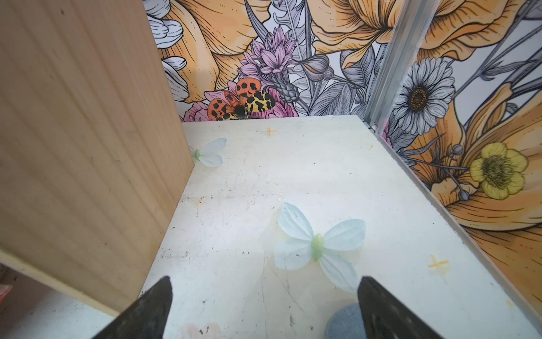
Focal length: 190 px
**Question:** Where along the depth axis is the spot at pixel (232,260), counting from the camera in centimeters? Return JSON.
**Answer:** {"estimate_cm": 20.5}

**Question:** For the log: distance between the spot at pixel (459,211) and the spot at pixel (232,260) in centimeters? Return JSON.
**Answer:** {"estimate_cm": 34.0}

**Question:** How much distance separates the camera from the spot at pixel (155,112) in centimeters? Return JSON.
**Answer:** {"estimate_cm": 20.3}

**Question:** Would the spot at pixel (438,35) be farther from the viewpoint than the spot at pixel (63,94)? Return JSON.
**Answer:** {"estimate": true}

